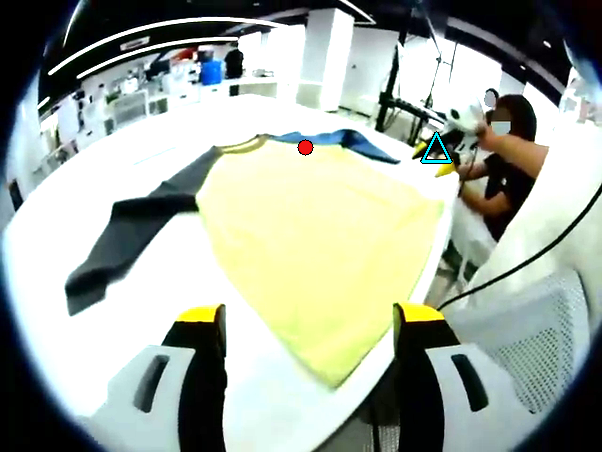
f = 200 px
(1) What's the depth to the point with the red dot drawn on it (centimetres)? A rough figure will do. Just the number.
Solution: 42
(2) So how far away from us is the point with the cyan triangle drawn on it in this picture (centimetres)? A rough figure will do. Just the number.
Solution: 34
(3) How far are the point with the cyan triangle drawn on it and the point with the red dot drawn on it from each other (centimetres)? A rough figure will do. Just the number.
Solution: 29
